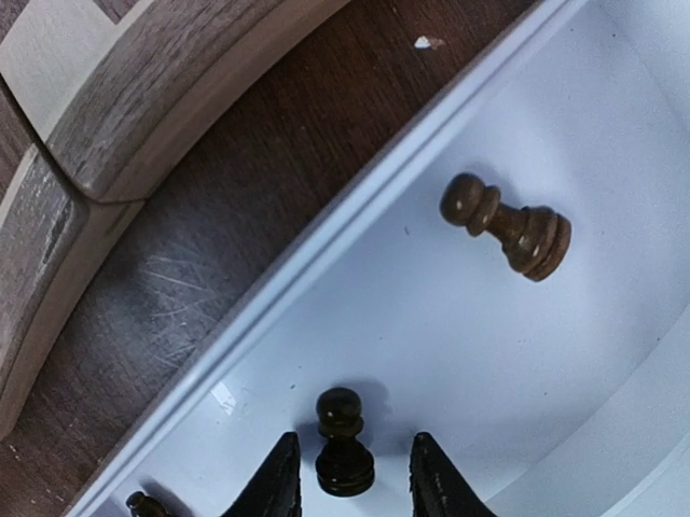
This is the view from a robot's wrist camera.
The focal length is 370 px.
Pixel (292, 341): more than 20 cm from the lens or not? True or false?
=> false
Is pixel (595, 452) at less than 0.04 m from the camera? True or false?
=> false
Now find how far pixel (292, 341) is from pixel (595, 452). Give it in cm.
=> about 9.8 cm
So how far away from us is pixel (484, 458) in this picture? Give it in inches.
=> about 3.7 in
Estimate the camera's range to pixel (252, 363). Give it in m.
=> about 0.088 m
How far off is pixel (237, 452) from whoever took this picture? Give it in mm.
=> about 94 mm
